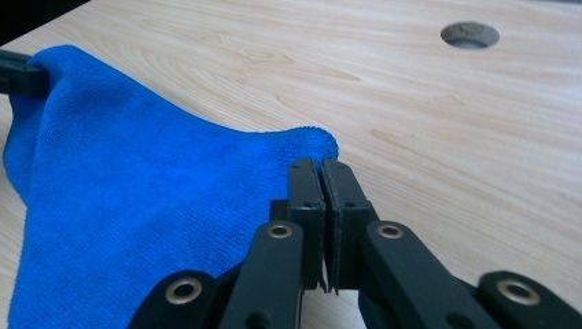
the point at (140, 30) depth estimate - 15.3in
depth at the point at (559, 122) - 8.0in
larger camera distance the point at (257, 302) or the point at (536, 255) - the point at (536, 255)
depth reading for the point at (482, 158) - 7.7in
